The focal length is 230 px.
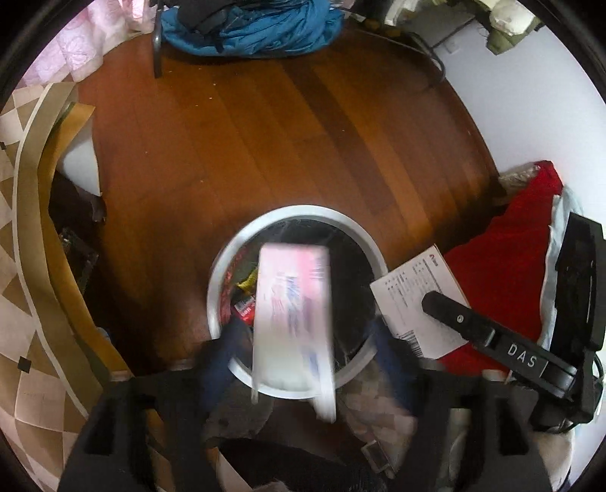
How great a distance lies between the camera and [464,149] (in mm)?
930

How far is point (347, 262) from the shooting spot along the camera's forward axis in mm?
354

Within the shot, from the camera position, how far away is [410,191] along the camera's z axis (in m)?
0.71

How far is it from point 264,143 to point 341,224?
1.251 ft

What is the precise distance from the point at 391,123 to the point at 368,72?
280 mm

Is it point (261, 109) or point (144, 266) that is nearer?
point (144, 266)

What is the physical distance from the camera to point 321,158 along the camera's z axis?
1.954ft

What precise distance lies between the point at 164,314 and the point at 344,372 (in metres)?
0.39

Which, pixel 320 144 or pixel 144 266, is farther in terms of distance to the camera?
pixel 320 144

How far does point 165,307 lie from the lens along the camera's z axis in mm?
432

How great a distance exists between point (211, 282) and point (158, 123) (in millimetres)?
510

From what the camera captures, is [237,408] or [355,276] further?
[237,408]

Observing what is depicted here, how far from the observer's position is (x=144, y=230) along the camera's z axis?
42.5cm

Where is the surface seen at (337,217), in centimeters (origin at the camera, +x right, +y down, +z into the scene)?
(4.1, -5.0, 28.6)

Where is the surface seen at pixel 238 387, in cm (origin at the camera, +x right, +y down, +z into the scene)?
(-14.7, 28.9, 44.0)

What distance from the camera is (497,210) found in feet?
3.34

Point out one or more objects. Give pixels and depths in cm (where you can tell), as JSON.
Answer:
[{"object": "checkered cloth", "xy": [22, 265]}, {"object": "white round trash bin", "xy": [227, 257], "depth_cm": 23.2}]

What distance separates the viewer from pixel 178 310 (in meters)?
0.44
